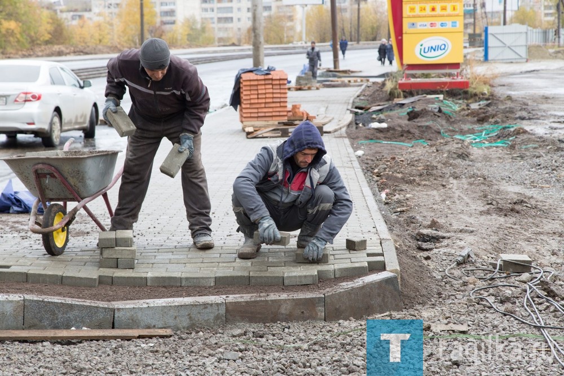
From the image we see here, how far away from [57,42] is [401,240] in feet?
237

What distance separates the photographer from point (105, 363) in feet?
12.7

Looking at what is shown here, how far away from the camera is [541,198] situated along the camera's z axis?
834 cm

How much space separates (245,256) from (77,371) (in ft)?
5.56

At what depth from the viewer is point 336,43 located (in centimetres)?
3344

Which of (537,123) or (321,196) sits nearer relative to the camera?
(321,196)

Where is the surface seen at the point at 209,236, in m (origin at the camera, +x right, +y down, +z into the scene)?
(-0.61, 0.40, 5.55)

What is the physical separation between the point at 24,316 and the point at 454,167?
738 cm

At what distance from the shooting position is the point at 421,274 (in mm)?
5285

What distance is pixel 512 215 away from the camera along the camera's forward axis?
24.3 feet

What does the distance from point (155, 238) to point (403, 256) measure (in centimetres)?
220

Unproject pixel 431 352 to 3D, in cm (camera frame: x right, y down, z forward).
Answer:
(90, 99, 399)

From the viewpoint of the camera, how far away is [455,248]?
6051mm

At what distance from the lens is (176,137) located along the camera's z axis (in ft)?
18.6

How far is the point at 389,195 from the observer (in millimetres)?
8562

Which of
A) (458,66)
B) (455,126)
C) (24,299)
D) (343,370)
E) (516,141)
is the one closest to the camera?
(343,370)

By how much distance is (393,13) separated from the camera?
20438mm

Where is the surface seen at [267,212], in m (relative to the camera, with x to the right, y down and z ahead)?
(-0.11, 0.18, 4.85)

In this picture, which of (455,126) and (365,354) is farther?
(455,126)

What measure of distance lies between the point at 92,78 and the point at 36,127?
18947mm

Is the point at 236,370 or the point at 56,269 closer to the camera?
the point at 236,370

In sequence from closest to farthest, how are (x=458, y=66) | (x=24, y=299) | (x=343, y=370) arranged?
(x=343, y=370) < (x=24, y=299) < (x=458, y=66)

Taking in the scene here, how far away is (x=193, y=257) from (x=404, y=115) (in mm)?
11919
